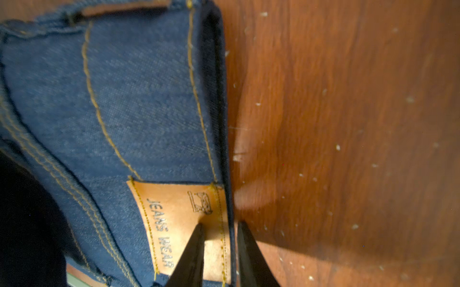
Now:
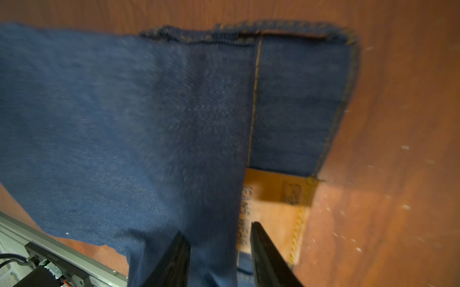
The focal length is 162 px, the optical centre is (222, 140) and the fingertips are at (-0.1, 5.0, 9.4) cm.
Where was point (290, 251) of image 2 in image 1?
[222, 281]
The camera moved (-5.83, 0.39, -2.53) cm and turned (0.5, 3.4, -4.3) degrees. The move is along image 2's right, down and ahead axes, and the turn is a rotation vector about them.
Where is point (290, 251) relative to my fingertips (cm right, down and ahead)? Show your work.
In image 1: (222, 281)
Lens distortion: small
Corrected for the turn = (222, 281) rotated by (-0.5, -3.4, 4.3) degrees = (202, 283)
Disparity in x = 202 − 290 = -88 px
Pixels from centre = 202 − 222 = -20 px
Depth = (focal length × move right − pixels from centre × move ahead) / disparity = (162 × (-5.83) − (-20) × (-2.53)) / (-88) = (-944.46 − 50.6) / (-88) = -995.06 / (-88) = 11.3 cm
Right of the camera ≈ 4.8 cm
Down from the camera ≈ 7.4 cm
From the fingertips = (right, down, depth) − fingertips = (4.8, 7.4, 11.3) − (-0.1, 5.0, 9.4) = (4.9, 2.4, 1.9) cm
If I closed now, would that point be between the fingertips? no
